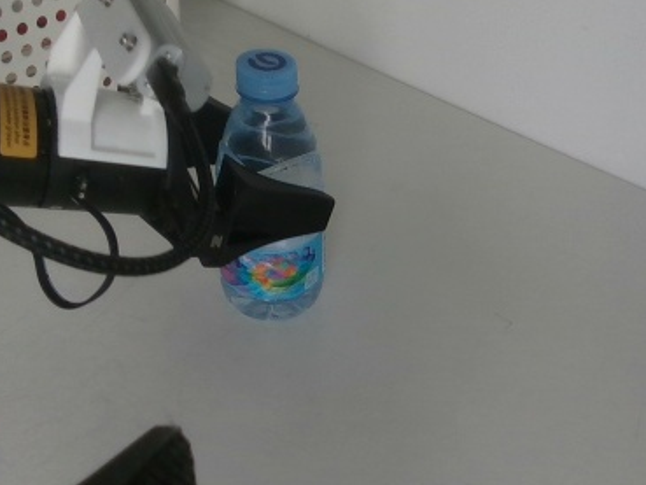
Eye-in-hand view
Distance, pixel <559, 240> to pixel <435, 470>?
Options: 86.5 centimeters | 55.9 centimeters | 23.3 centimeters | 36.1 centimeters
Answer: 23.3 centimeters
Tell me the distance from the viewpoint to pixel <14, 51>.
Options: 15.3 centimeters | 58.8 centimeters | 30.0 centimeters
Answer: 58.8 centimeters
Let me know the depth of pixel <435, 470>.
Options: 112.8 centimeters | 42.3 centimeters | 25.9 centimeters | 69.1 centimeters
Answer: 42.3 centimeters
Please identify which of pixel <559, 240> and pixel <81, 18> is nearest the camera.
Options: pixel <559, 240> | pixel <81, 18>
Answer: pixel <81, 18>
Please tell me the depth of pixel <359, 459> as seen from the camera.
Options: 62.2 centimeters | 42.9 centimeters
Answer: 42.9 centimeters
does pixel <365, 147> exceed 30 centimeters in distance from the camera
Options: Yes | No
Answer: Yes
Quick check: how far is pixel <314, 475> from pixel <359, 459>?
Options: 5.4 centimeters | 2.6 centimeters | 7.7 centimeters | 3.8 centimeters
Answer: 2.6 centimeters
camera to pixel <314, 475> distance pls
Options: 20.6 centimeters | 42.1 centimeters
Answer: 42.1 centimeters
